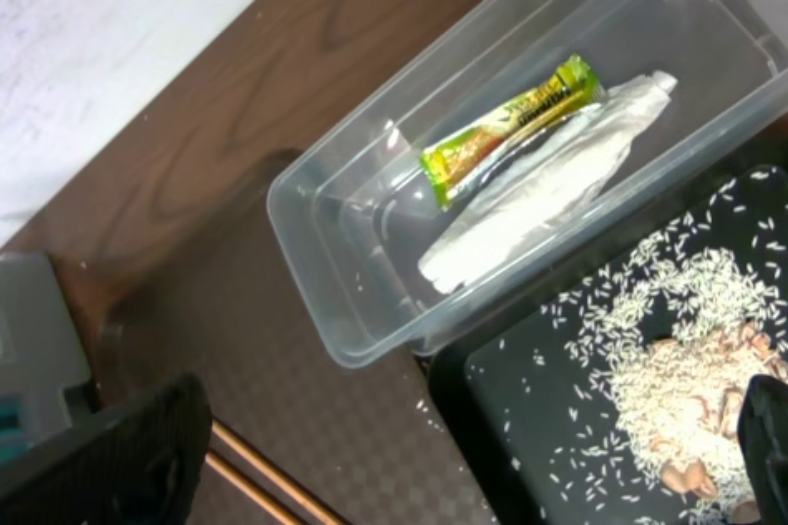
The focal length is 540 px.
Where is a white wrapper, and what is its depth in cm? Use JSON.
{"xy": [556, 178], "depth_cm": 34.8}
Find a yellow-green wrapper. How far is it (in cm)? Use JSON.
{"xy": [457, 160], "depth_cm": 37.8}
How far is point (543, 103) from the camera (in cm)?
35.8
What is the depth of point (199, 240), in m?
0.492
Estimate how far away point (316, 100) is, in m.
0.458
